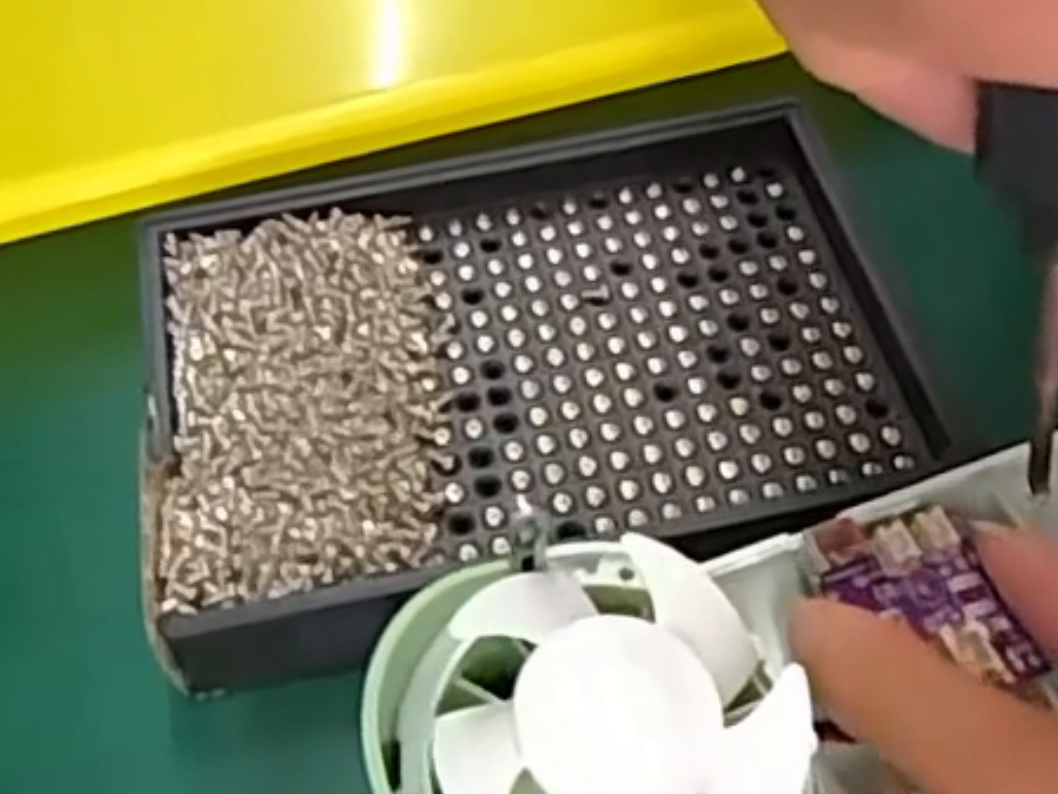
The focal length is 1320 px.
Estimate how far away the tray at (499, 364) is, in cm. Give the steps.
Endpoints: (145, 584), (945, 425)
Real size: about 14.7 cm
Apparent size = sqrt((945 - 145)^2 + (584 - 425)^2) = 816 px
Depth = focal length * real size / apparent size = 1320 * 14.7 / 816 = 23.8 cm
